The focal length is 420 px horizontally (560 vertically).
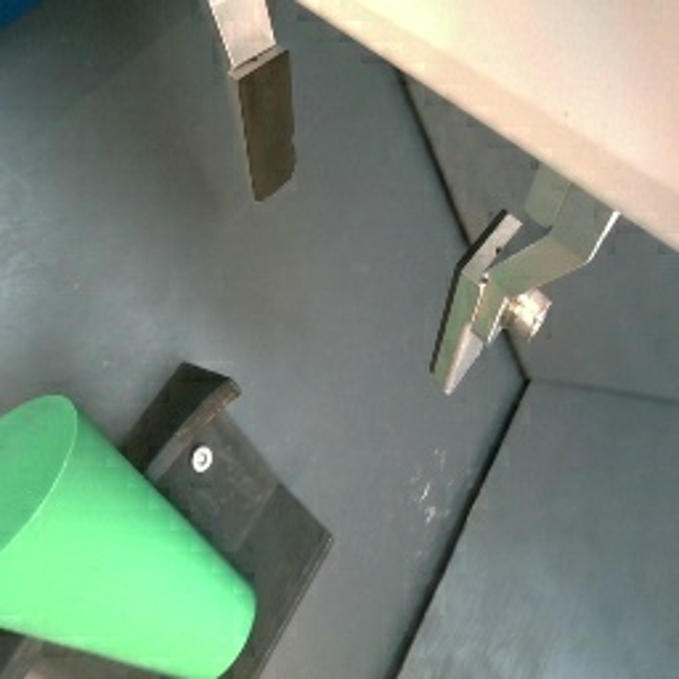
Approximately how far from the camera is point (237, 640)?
0.655 ft

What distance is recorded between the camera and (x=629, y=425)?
1.179ft

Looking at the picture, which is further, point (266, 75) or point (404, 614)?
point (404, 614)

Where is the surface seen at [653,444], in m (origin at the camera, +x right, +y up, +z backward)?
(0.277, -0.068, -0.353)

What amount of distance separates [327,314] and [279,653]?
16.2 centimetres

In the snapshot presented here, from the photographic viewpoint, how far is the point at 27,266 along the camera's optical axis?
183 millimetres

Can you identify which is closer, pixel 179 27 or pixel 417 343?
pixel 179 27

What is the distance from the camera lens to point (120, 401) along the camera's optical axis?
20.5 cm

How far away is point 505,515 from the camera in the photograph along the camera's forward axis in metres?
0.33

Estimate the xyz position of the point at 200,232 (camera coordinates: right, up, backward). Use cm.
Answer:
(-7.1, 4.4, -22.4)

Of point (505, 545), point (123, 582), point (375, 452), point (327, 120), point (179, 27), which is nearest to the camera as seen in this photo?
point (123, 582)

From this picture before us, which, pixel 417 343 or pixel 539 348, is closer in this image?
pixel 417 343

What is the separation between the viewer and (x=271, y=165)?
0.459 ft

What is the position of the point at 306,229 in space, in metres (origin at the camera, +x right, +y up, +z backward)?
(-0.016, 0.052, -0.259)

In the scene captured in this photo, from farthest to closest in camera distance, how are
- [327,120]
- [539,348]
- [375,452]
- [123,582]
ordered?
1. [539,348]
2. [375,452]
3. [327,120]
4. [123,582]

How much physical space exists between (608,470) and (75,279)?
39.9cm

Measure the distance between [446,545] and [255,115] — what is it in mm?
298

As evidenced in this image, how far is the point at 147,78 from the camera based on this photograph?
8.20 inches

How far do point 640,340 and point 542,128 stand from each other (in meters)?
0.35

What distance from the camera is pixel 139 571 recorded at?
0.12 m

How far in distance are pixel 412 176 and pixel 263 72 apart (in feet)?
0.67

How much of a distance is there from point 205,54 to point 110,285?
10.7cm

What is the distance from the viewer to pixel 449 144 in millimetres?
304
